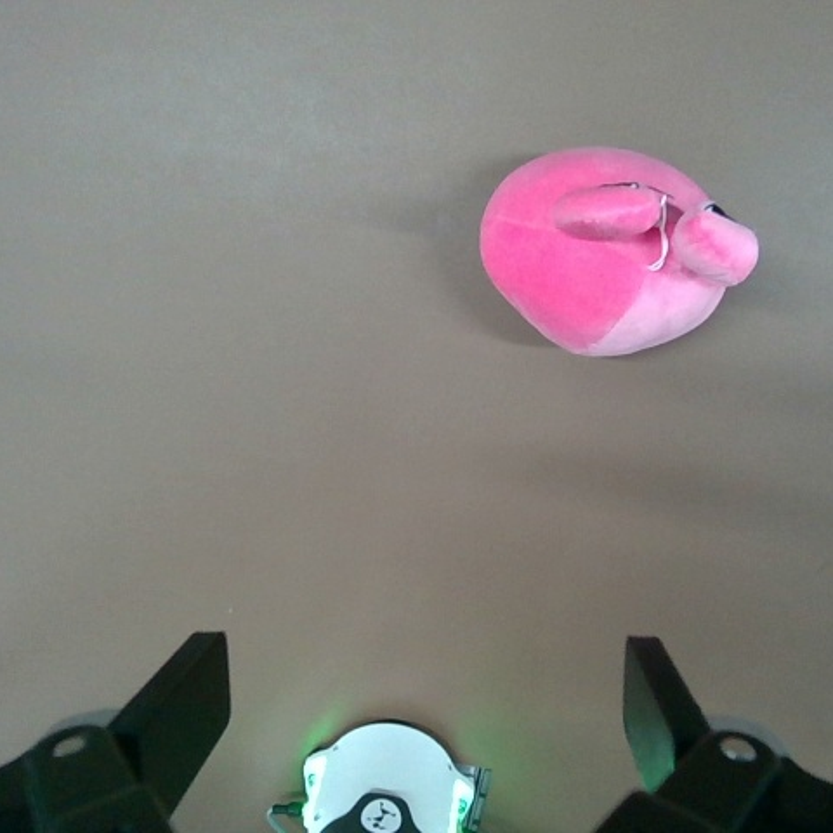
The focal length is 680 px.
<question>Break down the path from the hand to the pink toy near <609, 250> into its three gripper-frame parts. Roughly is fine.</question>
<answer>The move is 10 cm to the right, 15 cm up and 27 cm forward.</answer>
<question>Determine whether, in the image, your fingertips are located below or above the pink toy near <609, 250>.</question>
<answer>In the image, the fingertips are below the pink toy near <609, 250>.</answer>
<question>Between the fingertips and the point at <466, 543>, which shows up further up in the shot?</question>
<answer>In the shot, the point at <466, 543> appears further up.</answer>
